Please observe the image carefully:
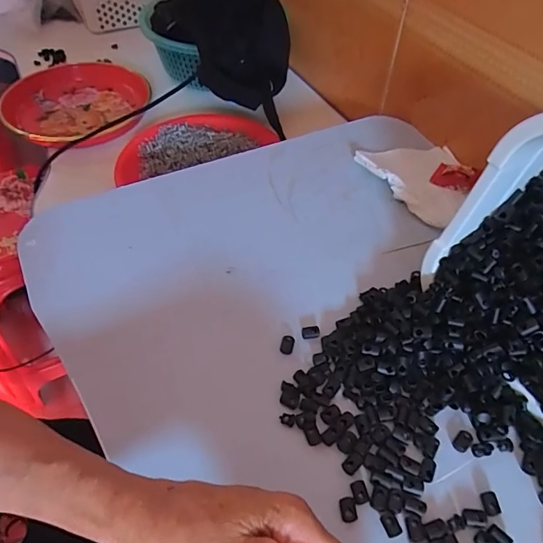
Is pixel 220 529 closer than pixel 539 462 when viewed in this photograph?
Yes

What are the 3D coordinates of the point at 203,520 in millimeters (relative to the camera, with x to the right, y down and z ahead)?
(-33, 122, 218)

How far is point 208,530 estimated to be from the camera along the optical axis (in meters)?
0.214

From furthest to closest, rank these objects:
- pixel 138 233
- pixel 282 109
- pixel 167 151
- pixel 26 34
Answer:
1. pixel 26 34
2. pixel 282 109
3. pixel 167 151
4. pixel 138 233

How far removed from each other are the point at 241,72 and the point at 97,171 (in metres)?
0.262

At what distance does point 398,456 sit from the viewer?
328mm

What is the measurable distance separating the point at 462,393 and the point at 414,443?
5.8 centimetres

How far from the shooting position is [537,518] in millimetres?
310

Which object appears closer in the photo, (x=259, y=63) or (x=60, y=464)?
(x=60, y=464)

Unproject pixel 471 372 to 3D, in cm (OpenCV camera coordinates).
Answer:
(15.9, 8.0, 35.5)

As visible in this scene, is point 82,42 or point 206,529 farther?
point 82,42

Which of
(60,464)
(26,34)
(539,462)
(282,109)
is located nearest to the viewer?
(60,464)

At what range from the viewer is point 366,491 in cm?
31.5

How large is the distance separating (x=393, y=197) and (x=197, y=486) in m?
0.378

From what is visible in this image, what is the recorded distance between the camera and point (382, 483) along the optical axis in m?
0.317

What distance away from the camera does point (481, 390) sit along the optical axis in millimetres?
352

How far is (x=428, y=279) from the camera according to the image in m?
0.396

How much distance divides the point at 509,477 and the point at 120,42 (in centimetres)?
104.3

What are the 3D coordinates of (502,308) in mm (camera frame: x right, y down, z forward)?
(181, 29, 351)

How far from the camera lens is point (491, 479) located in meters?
0.325

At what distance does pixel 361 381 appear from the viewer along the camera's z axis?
1.190 feet

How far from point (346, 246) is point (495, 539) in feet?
0.903

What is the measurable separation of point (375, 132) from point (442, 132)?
0.088m
